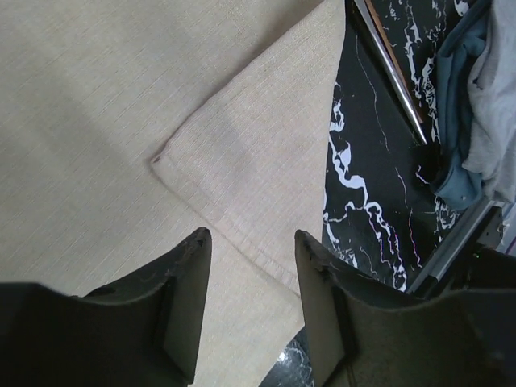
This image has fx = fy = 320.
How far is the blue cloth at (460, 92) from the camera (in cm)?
33.3
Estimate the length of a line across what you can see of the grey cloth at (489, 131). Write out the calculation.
Actual size ~ 20.0 cm
Opposite edges: (489, 22), (489, 196)
Size in the image = 196 - 22 = 174 px
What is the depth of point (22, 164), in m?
0.137
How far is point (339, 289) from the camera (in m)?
0.079
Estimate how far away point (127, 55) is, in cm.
15.2
